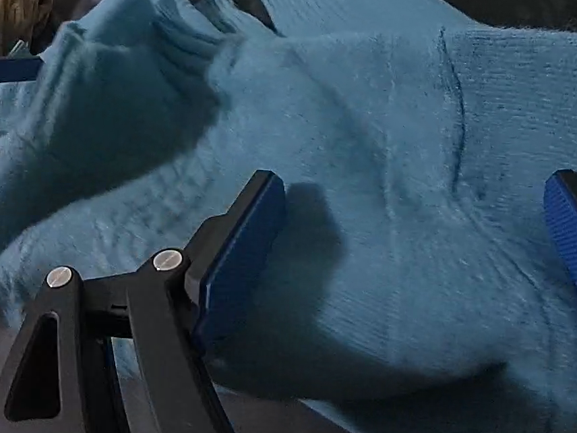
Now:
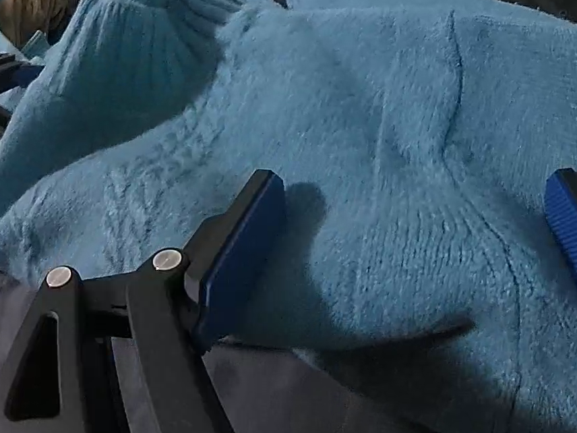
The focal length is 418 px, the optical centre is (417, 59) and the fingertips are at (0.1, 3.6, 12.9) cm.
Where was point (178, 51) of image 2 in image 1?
[161, 95]
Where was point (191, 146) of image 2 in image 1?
[182, 189]
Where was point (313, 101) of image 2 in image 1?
[315, 142]
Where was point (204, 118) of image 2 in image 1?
[195, 160]
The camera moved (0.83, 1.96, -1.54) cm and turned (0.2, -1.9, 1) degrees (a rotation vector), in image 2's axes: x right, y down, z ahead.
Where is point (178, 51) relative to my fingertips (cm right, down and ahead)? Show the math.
In image 1: (161, 95)
Lens distortion: too large to triangulate
Estimated depth ≈ 18.1 cm
Right of the camera ≈ -11.7 cm
Down from the camera ≈ -0.4 cm
From the fingertips = (right, down, depth) − fingertips = (-11.7, -0.4, 18.1) − (0.1, 3.6, 12.9) = (-11.8, -4.0, 5.2) cm
Between the fingers? no
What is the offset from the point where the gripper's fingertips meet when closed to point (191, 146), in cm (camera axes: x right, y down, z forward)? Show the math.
In image 1: (182, 189)
Lens distortion: too large to triangulate
Estimated depth ≈ 14.7 cm
Right of the camera ≈ -9.0 cm
Down from the camera ≈ 3.5 cm
From the fingertips = (right, down, depth) − fingertips = (-9.0, 3.5, 14.7) − (0.1, 3.6, 12.9) = (-9.1, -0.1, 1.8) cm
Between the fingers? no
